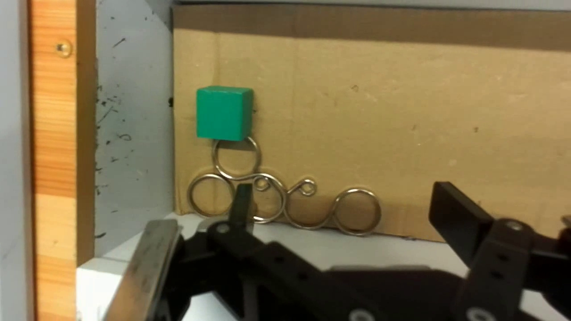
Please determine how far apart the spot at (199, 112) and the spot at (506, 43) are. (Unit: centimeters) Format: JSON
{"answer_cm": 18.7}
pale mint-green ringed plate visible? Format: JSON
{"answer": false}
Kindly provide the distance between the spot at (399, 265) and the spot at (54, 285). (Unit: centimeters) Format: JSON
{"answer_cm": 19.1}
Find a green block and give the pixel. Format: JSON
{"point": [220, 114]}
